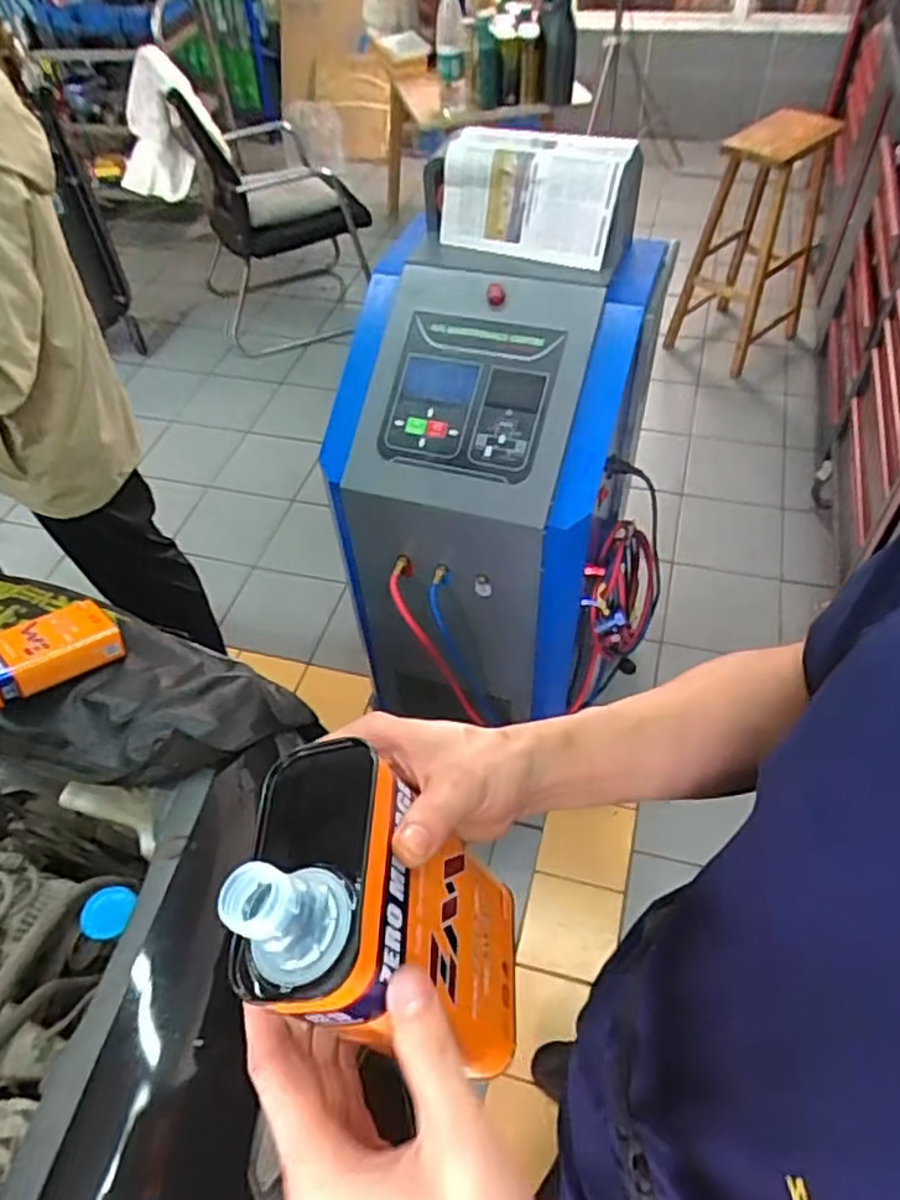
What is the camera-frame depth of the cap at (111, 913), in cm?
87.8
